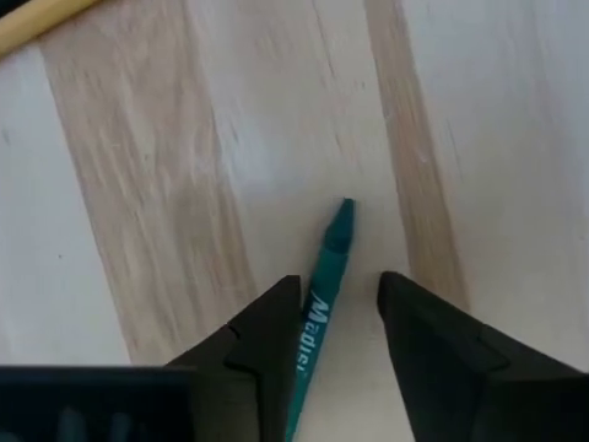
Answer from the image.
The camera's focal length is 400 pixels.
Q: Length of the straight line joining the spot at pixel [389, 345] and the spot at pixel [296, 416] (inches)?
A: 1.2 inches
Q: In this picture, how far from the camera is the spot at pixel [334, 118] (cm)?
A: 8.4 centimeters
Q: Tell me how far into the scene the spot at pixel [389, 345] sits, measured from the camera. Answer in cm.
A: 9.6 centimeters
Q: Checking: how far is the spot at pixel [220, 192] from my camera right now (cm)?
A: 9.3 centimeters
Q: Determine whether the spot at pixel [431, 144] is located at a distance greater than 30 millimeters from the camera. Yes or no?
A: yes
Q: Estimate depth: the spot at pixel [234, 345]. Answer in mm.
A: 67 millimeters
